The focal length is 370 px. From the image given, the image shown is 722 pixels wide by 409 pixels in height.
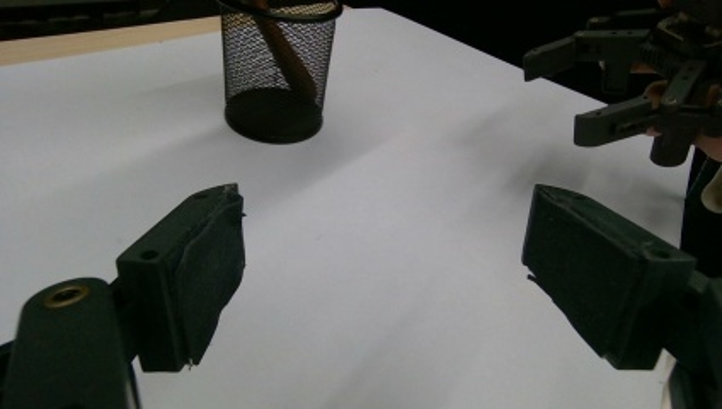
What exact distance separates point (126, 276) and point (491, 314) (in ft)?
0.651

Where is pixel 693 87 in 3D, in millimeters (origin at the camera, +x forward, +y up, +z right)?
(217, 69, 197)

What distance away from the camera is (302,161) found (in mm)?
288

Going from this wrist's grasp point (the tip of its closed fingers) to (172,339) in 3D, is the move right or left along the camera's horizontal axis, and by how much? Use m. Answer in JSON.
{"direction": "left", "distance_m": 0.046}

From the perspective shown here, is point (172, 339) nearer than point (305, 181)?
Yes

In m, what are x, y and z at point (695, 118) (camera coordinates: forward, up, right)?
(0.209, 0.049, 0.191)

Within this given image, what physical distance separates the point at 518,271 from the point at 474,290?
40mm

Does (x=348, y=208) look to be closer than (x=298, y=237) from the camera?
No

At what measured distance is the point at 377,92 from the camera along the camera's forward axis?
1.314ft

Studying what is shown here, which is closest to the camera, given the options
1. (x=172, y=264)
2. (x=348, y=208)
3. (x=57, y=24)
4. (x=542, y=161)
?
(x=172, y=264)

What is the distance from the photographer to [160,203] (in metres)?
0.229

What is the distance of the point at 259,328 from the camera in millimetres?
184

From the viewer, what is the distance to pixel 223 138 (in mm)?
289

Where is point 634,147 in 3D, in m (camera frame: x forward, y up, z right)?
(0.429, 0.067, 0.320)

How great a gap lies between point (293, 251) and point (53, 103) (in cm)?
22.8

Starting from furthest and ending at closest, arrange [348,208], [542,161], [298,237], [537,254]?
[542,161] > [348,208] > [298,237] > [537,254]

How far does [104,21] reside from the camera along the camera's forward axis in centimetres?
174.3

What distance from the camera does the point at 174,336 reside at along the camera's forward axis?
2.77 inches

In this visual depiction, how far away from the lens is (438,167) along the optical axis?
0.318 metres

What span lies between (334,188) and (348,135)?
0.075 m

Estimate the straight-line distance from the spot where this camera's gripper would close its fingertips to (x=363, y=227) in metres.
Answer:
0.138

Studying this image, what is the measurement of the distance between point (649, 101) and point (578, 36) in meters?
0.097

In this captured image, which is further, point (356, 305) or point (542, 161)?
point (542, 161)

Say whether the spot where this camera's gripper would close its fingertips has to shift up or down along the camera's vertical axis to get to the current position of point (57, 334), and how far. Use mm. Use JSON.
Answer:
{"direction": "down", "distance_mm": 18}

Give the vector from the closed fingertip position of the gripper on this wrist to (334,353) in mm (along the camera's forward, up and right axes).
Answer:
(70, -71, -23)

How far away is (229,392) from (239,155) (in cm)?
17.0

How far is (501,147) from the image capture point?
36.6 centimetres
